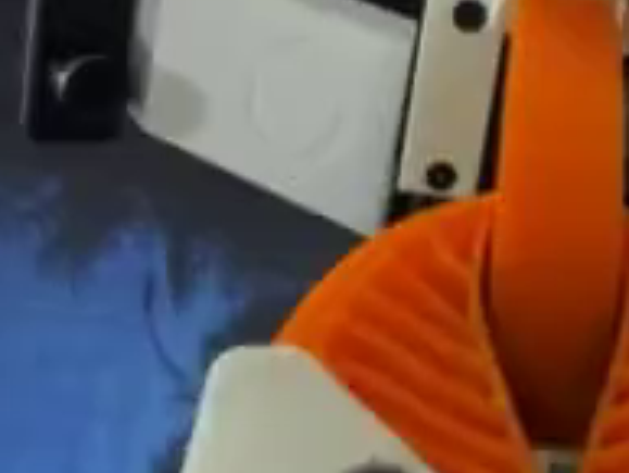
The point at (x=581, y=301) has a depth from the camera of 0.15 m.
Seen from the camera, the point at (x=131, y=402) lies at a depth of 2.41 m.
Checking the point at (x=11, y=181) against the point at (x=607, y=269), the one with less depth is the point at (x=607, y=269).
